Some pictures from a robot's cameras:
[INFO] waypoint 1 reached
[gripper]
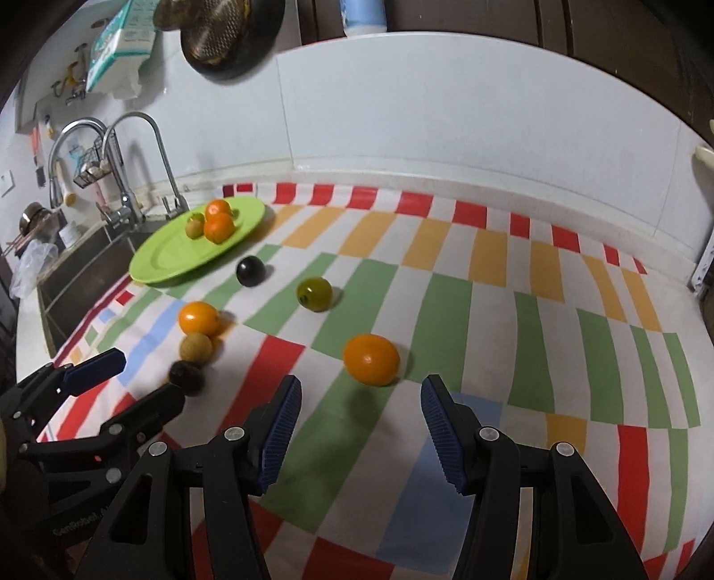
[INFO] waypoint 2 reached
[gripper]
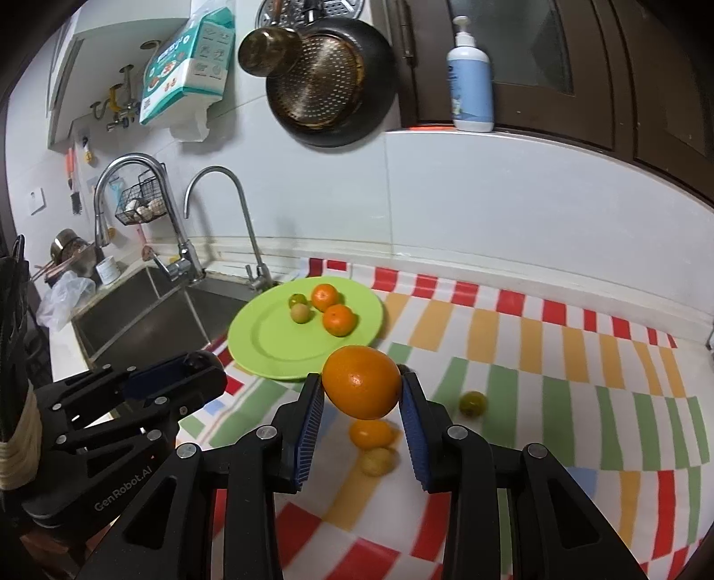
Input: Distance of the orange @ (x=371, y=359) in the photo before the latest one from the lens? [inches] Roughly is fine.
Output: 6
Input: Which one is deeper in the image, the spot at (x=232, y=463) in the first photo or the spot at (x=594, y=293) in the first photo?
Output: spot at (x=594, y=293) in the first photo
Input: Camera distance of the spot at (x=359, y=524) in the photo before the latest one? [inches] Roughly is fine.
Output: 4
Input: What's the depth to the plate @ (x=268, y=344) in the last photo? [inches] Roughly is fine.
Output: 14
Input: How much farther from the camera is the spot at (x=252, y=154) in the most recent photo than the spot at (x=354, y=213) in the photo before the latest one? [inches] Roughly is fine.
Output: 4
